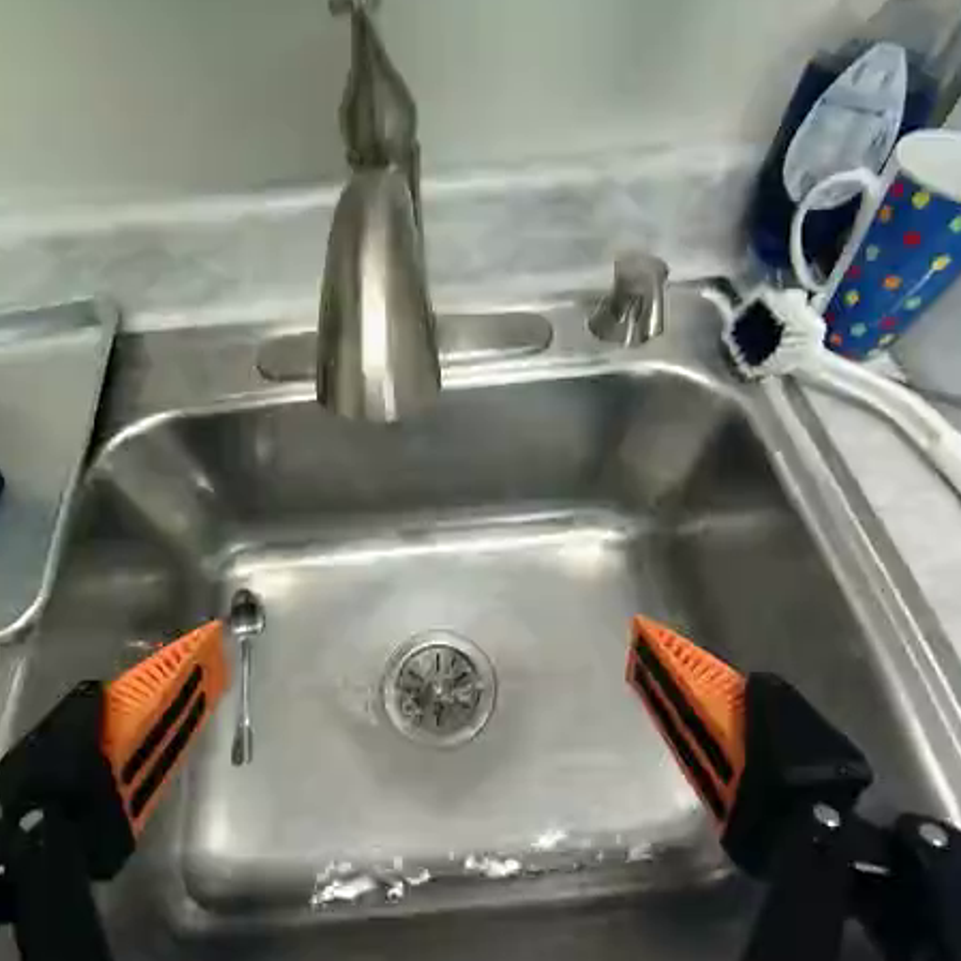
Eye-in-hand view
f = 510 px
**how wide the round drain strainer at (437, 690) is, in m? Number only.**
0.110

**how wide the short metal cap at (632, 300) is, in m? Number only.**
0.050

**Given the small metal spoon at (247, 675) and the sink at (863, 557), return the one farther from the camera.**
small metal spoon

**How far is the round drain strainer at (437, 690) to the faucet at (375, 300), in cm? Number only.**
42.2

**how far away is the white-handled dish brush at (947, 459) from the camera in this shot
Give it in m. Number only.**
0.358

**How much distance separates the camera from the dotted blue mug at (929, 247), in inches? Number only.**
12.8

